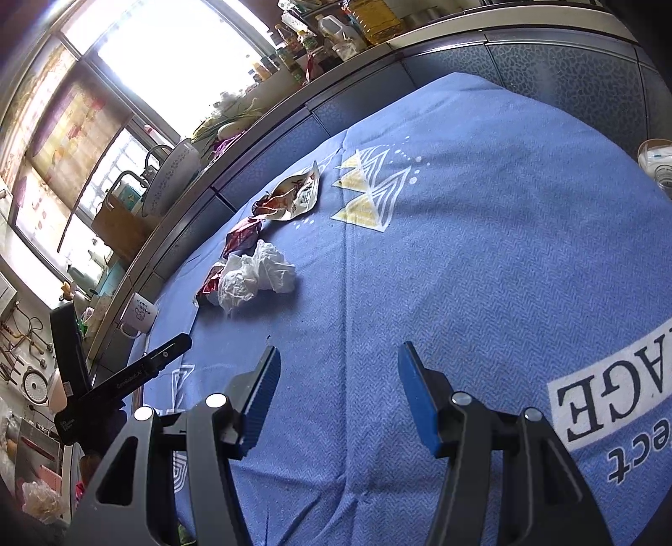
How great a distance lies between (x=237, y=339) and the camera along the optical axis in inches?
9.51

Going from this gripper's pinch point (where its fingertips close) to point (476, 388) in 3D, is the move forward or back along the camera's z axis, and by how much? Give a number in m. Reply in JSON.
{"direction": "back", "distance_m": 0.027}

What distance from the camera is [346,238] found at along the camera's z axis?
0.726 feet

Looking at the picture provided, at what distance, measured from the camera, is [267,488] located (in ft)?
0.431

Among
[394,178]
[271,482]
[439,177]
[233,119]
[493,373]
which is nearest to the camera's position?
[493,373]

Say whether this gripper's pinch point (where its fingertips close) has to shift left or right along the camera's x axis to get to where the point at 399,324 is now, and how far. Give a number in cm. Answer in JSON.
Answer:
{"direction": "right", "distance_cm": 3.4}

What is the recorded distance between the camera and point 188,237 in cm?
73.5

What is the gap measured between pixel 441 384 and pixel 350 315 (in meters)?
0.095

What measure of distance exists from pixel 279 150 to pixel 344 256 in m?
0.641

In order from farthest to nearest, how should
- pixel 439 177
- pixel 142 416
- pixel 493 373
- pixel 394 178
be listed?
pixel 394 178 > pixel 439 177 > pixel 493 373 > pixel 142 416

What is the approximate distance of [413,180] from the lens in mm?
194

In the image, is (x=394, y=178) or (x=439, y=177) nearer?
(x=439, y=177)

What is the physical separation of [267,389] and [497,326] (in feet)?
0.366

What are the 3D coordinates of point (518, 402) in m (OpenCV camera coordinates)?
(0.080, 0.052, 0.086)

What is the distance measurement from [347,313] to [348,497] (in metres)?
0.118

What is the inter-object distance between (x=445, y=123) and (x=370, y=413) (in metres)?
0.273

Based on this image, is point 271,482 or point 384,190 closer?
point 271,482

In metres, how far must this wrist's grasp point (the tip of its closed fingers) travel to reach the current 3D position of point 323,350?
0.043

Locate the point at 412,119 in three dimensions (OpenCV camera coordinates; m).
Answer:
(0.094, -0.212, 0.267)

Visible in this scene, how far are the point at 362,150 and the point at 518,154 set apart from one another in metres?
0.182

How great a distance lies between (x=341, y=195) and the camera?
0.256 metres

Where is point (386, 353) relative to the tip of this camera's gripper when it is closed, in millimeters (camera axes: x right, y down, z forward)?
(26, 2, 13)

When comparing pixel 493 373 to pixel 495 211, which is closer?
pixel 493 373

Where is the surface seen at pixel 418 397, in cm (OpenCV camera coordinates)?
(2.9, 4.1, 8.5)

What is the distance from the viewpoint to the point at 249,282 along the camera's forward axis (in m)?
0.227

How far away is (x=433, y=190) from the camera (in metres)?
0.176

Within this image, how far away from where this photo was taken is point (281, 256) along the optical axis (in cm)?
24.2
